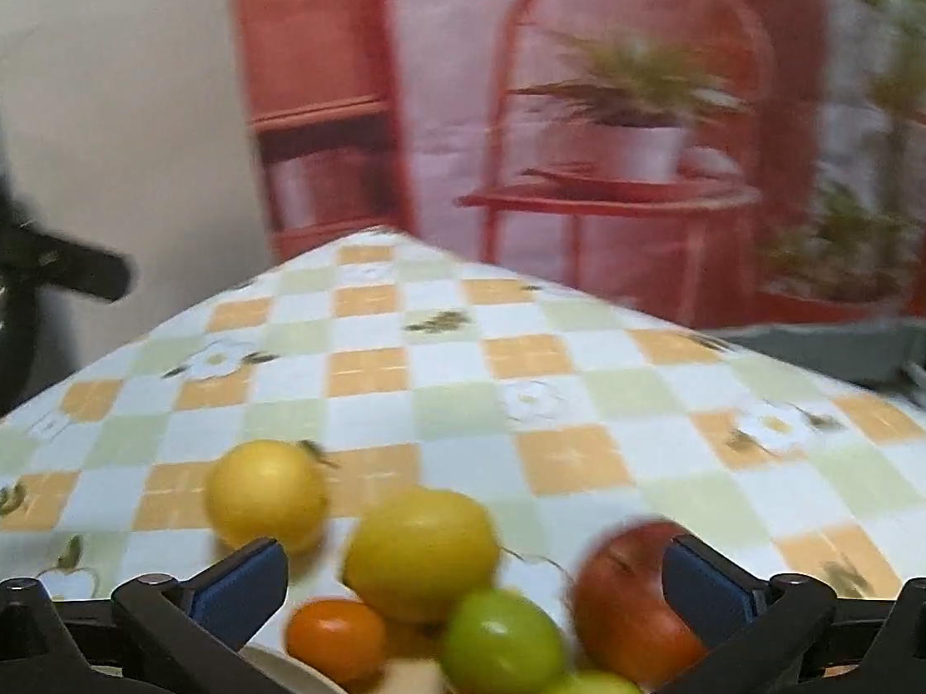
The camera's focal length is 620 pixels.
Operator: If the arm must stay on the far side of the apple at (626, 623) from the yellow fruit at (422, 548), which side of the apple should it be on, right or left?
a) left b) right
Robot: b
Operator: To guard the yellow fruit at (422, 548) against a sideways collision with the apple, on which side of the yellow fruit at (422, 548) should a bumper go, right or left?
a) right b) left
Robot: a
